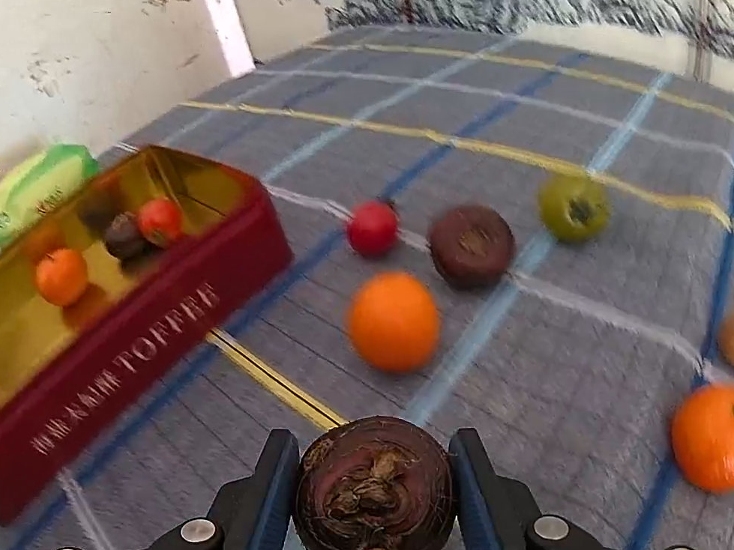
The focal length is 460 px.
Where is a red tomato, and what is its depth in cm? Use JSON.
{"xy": [372, 227], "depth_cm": 23.3}
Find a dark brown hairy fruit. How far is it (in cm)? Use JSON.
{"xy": [375, 500], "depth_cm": 9.3}
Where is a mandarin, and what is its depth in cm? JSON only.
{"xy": [720, 437], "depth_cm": 11.9}
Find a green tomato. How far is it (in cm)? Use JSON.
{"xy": [573, 207], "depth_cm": 20.9}
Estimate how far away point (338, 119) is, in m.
0.38
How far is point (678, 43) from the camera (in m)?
0.44
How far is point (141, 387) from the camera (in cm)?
20.8
